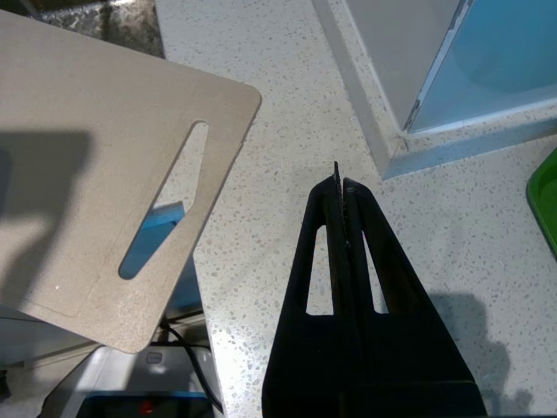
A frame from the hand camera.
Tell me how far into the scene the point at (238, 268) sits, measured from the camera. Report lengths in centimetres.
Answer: Roughly 32.7 cm.
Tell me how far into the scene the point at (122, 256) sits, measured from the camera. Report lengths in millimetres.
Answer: Somewhere near 328 mm.
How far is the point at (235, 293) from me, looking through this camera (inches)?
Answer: It's about 12.6 in away.
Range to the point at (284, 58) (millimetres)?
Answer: That's 405 mm.
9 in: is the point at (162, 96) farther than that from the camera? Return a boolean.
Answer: true
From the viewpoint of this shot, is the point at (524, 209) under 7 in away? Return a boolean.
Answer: false
